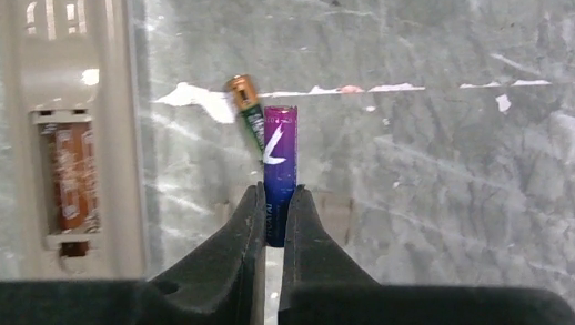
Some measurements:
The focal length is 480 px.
Input: How far is it from the point at (x=217, y=149) over to the blue-purple battery near (x=280, y=152) in centimeters?
Output: 7.7 cm
Input: What is the distance between the camera and the blue-purple battery near (x=280, y=152) in centimeters?
Output: 14.1 cm
Input: Length of the straight line joining the point at (x=239, y=263) and the point at (x=76, y=95) in centimeters?
Output: 12.8 cm
Input: If you stretched a string from the point at (x=224, y=236) straight to the point at (x=148, y=115), how long would it be in centimeters?
Output: 12.0 cm
Input: Check whether the distance from the camera to the point at (x=148, y=115) is below 40 cm. Answer yes or no.
Output: yes
Input: Please report the distance between the lens and the point at (x=110, y=51). Give it in centimeters.
Output: 18.6 cm
Input: distance camera the point at (x=76, y=95)
Give it in centimeters.
Output: 18.4 cm
